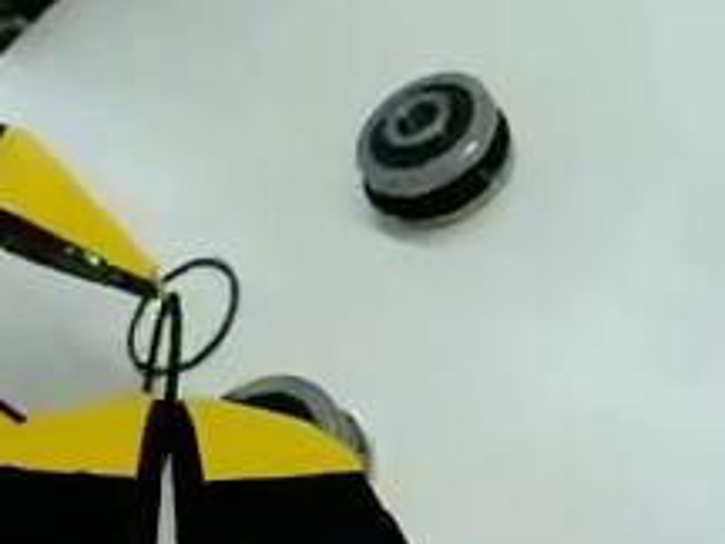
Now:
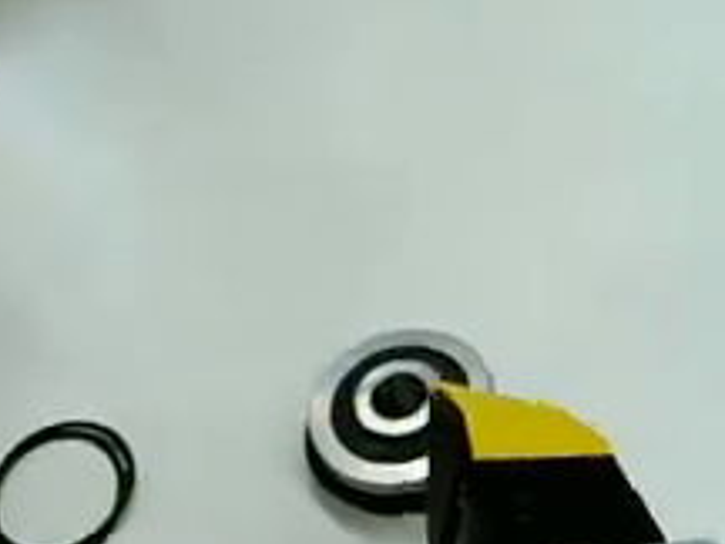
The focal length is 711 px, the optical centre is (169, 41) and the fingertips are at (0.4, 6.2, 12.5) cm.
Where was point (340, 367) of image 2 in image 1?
[375, 120]
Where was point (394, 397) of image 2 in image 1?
[416, 118]
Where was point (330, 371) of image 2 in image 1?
[368, 125]
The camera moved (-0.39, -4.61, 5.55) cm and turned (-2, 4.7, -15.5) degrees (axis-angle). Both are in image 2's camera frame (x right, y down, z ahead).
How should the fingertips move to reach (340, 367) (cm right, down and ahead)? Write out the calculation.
Same point in image 1: (375, 120)
Lens distortion: too large to triangulate
Depth: about 14.8 cm
Right of the camera: about 3.9 cm
Down from the camera: about 7.5 cm
From the fingertips = (right, down, depth) - fingertips = (3.9, 7.5, 14.8) - (0.4, 6.2, 12.5) = (3.5, 1.3, 2.3) cm
Between the fingers? no
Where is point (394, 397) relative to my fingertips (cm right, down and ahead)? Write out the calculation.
Same point in image 1: (416, 118)
Lens distortion: too large to triangulate
Depth: about 13.4 cm
Right of the camera: about 4.8 cm
Down from the camera: about 7.7 cm
From the fingertips = (right, down, depth) - fingertips = (4.8, 7.7, 13.4) - (0.4, 6.2, 12.5) = (4.4, 1.5, 0.9) cm
Between the fingers? maybe
